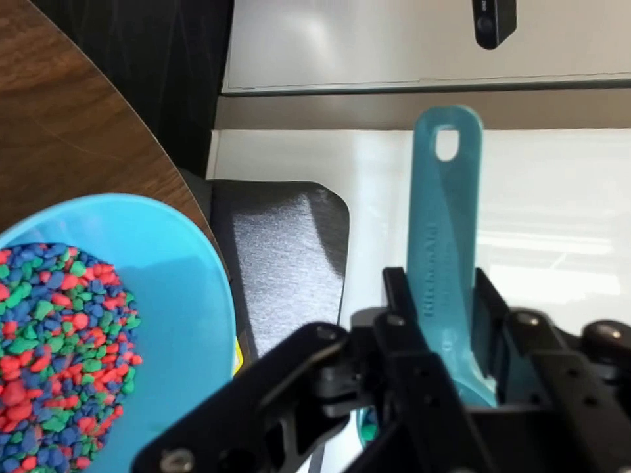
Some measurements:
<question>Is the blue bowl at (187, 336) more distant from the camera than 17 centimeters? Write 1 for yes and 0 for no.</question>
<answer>1</answer>
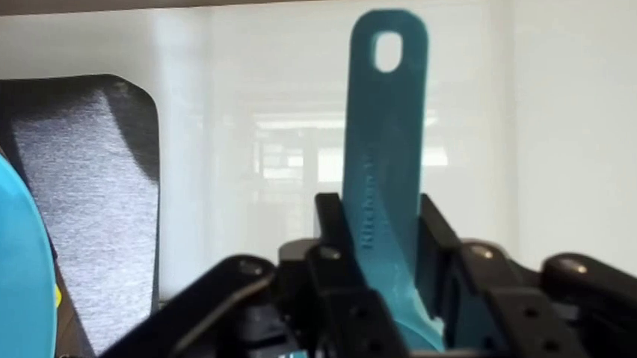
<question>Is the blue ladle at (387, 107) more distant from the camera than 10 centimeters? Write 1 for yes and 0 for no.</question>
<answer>1</answer>
